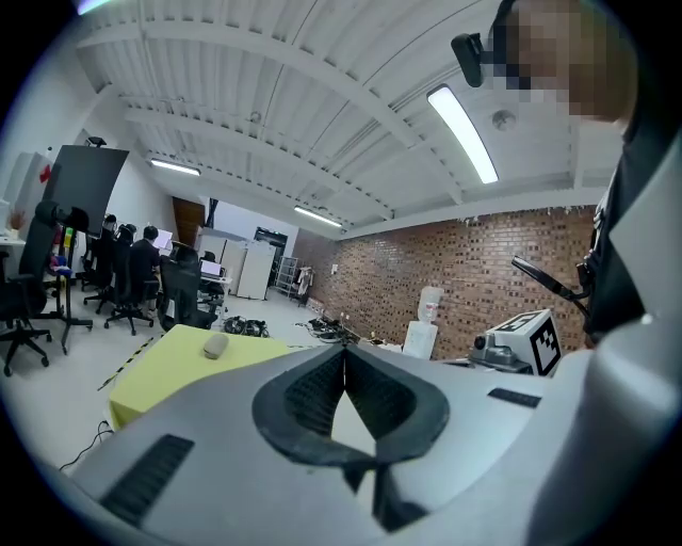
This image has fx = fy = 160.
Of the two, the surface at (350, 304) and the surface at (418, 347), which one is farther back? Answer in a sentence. The surface at (350, 304) is deeper.
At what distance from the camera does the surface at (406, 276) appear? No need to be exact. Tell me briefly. Roughly 2.7 m.
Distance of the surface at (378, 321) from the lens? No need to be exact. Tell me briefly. About 3.0 m.
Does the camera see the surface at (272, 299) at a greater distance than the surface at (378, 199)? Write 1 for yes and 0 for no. 1
